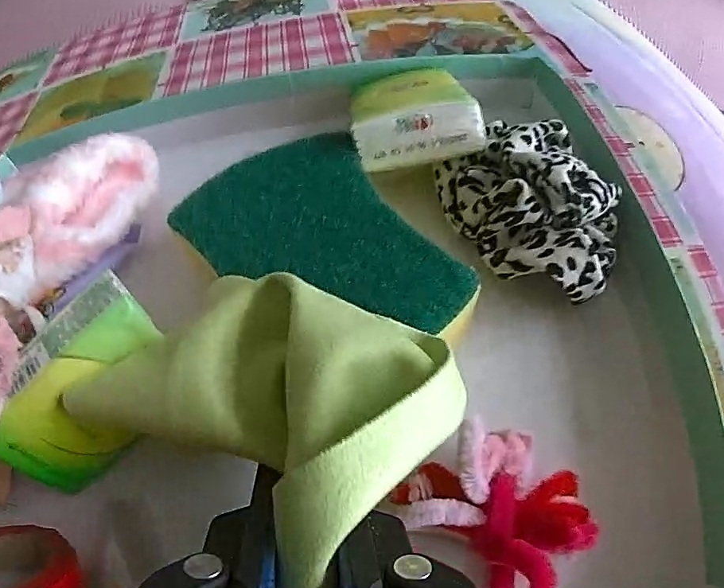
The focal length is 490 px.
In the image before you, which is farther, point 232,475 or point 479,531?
point 232,475

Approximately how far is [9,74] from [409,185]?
1.356ft

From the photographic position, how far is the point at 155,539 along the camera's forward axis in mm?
130

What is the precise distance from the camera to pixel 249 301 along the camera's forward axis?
0.383ft

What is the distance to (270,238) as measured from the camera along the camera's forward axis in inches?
6.00

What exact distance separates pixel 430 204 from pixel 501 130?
4.2 centimetres

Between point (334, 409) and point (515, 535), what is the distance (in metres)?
0.060

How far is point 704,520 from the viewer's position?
109 mm

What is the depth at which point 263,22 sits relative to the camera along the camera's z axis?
0.321m

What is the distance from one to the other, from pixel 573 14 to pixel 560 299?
0.936 ft

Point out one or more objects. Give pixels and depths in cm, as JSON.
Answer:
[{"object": "light green cloth", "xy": [292, 372], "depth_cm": 10.2}, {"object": "tissue pack", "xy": [42, 433], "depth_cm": 11.3}, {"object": "leopard scrunchie", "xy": [531, 205], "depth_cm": 15.1}, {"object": "tray", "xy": [292, 90], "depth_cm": 21.8}, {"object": "green sponge", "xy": [324, 229], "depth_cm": 15.3}]

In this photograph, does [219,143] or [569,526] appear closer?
[569,526]

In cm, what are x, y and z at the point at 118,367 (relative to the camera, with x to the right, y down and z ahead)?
(-6.4, 1.9, 11.7)

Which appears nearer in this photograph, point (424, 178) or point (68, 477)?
point (68, 477)

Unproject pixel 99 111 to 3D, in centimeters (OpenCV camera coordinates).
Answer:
(-16.9, -12.6, 27.5)

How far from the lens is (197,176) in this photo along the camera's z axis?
0.710 feet

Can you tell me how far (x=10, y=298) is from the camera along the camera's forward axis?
0.394ft

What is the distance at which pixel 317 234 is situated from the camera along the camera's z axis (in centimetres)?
15.2
